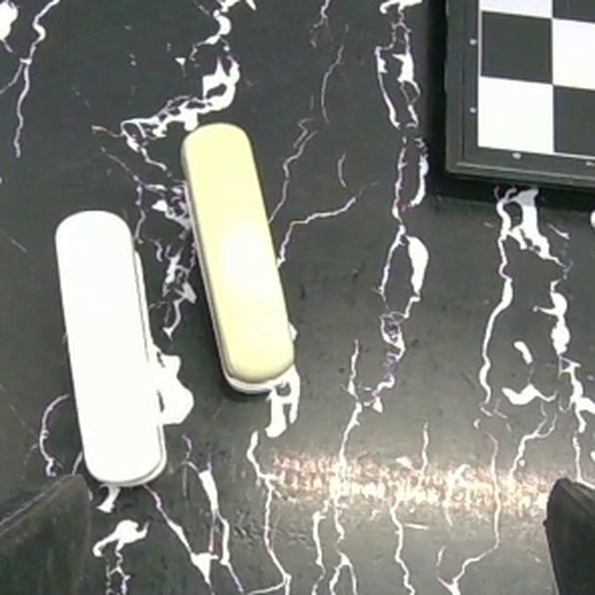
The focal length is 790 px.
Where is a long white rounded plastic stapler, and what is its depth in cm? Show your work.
Pixel: (103, 284)
Edges: (93, 212), (129, 485)
Apparent span = √((129 − 93)² + (485 − 212)²) = 275 px
True span ≈ 10.5 cm
Distance = focal length × true span ÷ apparent span = 790 × 10.5 ÷ 275 = 30.2 cm
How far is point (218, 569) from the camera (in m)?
0.33
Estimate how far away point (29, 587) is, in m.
0.12
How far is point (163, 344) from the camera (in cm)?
34.6
